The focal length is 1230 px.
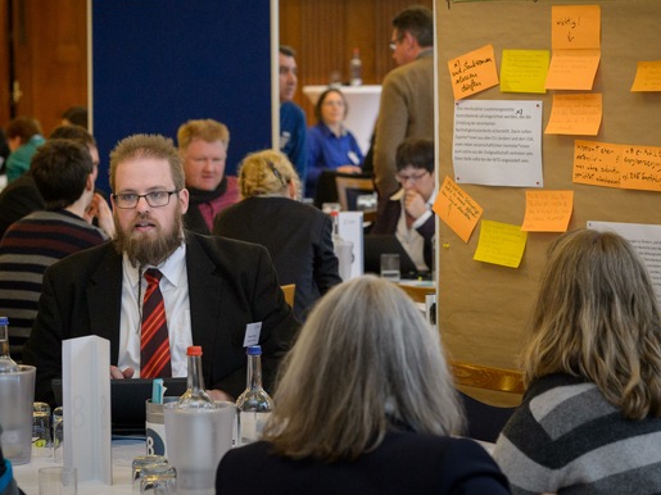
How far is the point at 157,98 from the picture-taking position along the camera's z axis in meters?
7.86

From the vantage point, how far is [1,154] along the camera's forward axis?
11410 millimetres

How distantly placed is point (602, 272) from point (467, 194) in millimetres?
1462

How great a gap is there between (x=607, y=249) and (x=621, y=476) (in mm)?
433

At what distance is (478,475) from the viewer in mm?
1703

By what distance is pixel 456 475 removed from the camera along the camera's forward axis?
1679 millimetres

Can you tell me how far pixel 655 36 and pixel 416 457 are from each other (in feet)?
6.64

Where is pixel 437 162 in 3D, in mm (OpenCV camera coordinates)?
(332, -266, 3851)

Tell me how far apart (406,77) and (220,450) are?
506cm

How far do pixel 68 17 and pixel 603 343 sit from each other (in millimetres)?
12405

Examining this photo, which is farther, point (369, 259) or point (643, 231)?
point (369, 259)

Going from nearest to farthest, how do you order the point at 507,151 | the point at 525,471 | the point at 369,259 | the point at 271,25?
the point at 525,471, the point at 507,151, the point at 369,259, the point at 271,25

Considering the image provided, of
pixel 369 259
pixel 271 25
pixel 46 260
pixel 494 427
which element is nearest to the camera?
pixel 494 427

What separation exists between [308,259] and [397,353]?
10.2 feet

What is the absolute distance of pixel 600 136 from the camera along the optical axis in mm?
3509

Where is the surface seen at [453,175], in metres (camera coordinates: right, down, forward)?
(0.38, -0.22, 3.81)

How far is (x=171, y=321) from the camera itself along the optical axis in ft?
10.9

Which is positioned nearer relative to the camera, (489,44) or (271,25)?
(489,44)

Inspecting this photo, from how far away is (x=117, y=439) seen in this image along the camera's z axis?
292cm

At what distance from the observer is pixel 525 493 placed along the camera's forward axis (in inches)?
87.7

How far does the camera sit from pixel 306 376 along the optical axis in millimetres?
1813

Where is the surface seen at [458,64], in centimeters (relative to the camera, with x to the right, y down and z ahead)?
(39, -55, 375)

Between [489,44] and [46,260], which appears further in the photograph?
[46,260]
